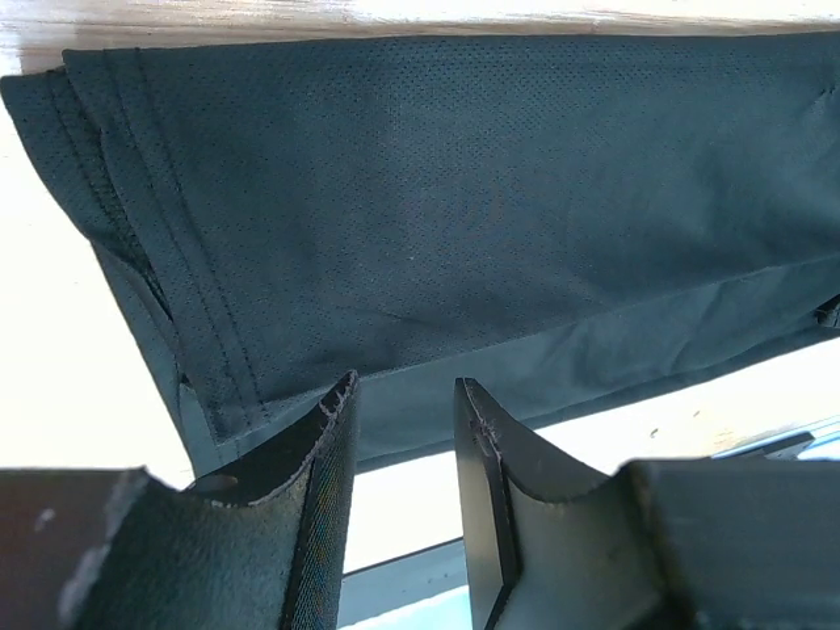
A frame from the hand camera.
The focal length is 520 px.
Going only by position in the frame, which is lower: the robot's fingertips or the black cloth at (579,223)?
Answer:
the robot's fingertips
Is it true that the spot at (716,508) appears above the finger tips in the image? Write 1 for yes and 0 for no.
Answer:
0
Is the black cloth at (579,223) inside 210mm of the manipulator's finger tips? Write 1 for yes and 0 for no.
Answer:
1
